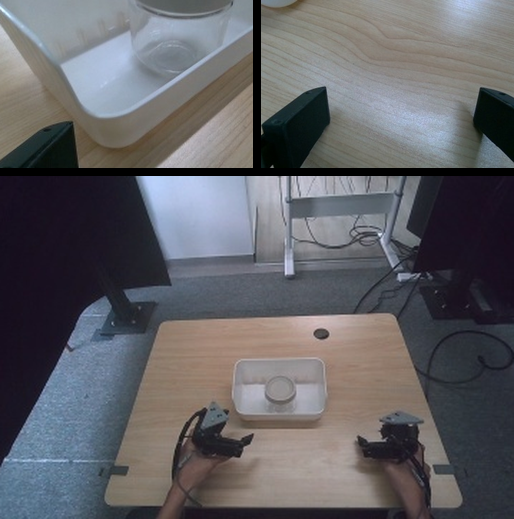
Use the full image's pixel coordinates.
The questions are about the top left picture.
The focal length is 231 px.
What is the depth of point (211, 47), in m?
0.177
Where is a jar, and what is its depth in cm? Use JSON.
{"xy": [176, 37], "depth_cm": 16.2}
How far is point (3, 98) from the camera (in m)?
0.195
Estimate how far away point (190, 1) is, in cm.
14.0
